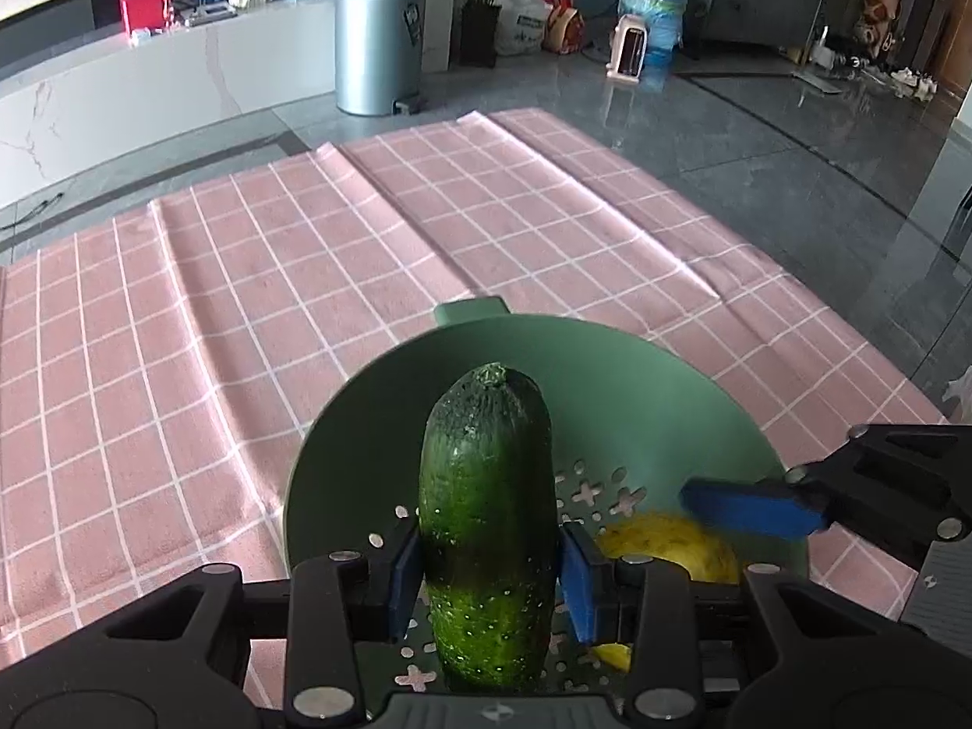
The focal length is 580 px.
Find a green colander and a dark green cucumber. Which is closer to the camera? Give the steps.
Green colander: at (572, 341), depth ~ 26.5 cm
Dark green cucumber: at (486, 499), depth ~ 12.8 cm
Depths: 12.8 < 26.5
Closer to the camera: dark green cucumber
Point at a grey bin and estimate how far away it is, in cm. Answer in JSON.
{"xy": [381, 41], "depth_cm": 128.6}
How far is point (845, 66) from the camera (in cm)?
303.5
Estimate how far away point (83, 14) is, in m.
1.08
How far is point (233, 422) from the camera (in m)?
0.29
